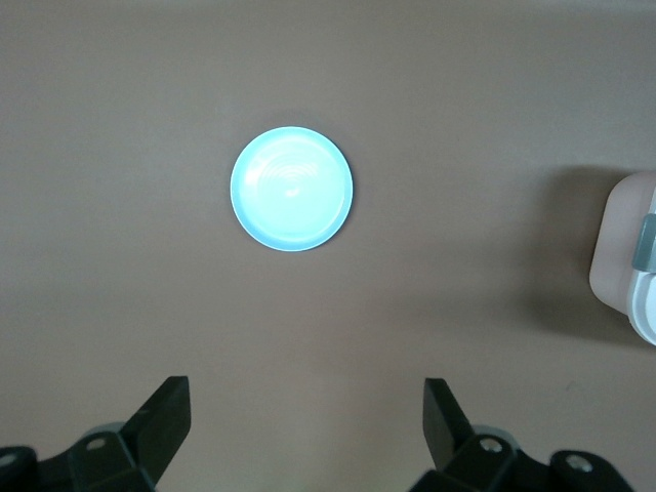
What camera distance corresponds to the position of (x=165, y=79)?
60.6cm

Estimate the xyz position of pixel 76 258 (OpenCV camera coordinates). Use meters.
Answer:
(-0.423, 0.014, 0.654)

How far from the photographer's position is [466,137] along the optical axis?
0.59 m

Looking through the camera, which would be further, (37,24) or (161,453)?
(37,24)

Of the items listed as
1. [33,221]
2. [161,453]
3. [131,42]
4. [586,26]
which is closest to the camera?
[161,453]

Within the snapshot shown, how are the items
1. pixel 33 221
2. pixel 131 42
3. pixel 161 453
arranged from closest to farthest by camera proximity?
pixel 161 453, pixel 131 42, pixel 33 221

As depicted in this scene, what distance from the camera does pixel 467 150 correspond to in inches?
23.16

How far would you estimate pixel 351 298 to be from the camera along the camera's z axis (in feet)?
2.07

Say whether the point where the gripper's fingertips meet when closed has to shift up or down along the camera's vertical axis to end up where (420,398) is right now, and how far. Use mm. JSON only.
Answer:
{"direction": "down", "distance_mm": 178}

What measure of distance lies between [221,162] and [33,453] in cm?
55.6

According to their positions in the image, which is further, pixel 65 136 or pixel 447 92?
pixel 65 136

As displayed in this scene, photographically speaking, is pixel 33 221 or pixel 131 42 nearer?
pixel 131 42

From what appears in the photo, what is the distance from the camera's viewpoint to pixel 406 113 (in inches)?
23.15

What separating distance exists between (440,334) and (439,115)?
0.34 metres

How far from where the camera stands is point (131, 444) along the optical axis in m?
0.11

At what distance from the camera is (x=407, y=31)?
573 millimetres

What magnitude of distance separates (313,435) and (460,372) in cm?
26.6

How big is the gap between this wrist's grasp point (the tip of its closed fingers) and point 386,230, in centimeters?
46.7

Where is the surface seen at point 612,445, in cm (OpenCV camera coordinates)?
(45.0, 31.2, 63.1)

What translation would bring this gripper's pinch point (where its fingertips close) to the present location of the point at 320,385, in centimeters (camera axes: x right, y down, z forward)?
(-0.8, 16.0, 48.8)

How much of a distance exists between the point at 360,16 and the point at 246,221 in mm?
346

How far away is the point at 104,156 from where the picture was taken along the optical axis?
62.8cm

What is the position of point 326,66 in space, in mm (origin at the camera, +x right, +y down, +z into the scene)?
(-7, -274, 587)

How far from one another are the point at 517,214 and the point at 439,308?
183 millimetres

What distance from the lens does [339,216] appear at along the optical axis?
0.60 metres

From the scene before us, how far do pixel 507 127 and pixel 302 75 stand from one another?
0.31 metres

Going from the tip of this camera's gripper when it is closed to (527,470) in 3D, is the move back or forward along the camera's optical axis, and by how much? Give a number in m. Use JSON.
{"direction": "back", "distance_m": 0.062}
